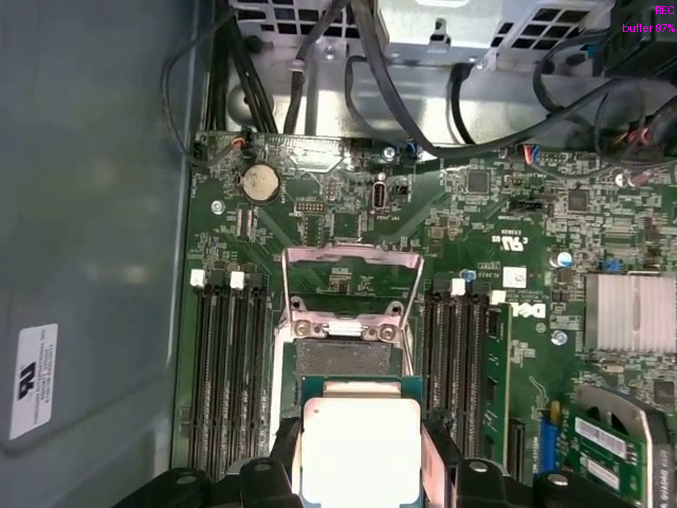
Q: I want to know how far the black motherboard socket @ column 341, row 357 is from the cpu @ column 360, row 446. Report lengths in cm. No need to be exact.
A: 8 cm
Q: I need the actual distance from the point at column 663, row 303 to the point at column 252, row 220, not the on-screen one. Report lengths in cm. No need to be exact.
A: 23 cm
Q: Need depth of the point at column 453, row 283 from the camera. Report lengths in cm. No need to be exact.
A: 22 cm
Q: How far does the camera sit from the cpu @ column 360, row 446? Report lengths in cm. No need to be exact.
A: 15 cm
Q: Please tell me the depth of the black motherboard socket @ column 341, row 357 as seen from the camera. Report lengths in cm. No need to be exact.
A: 23 cm
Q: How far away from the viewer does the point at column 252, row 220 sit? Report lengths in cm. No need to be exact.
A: 24 cm
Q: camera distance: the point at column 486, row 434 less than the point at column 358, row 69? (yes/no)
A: yes
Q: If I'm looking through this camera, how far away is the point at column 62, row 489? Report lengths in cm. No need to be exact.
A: 14 cm
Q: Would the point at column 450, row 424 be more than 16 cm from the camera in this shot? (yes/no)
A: yes
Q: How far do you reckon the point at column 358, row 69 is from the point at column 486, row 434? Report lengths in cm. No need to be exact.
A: 22 cm
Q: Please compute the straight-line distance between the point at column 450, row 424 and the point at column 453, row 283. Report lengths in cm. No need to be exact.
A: 8 cm
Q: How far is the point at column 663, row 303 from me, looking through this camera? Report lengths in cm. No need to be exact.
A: 23 cm
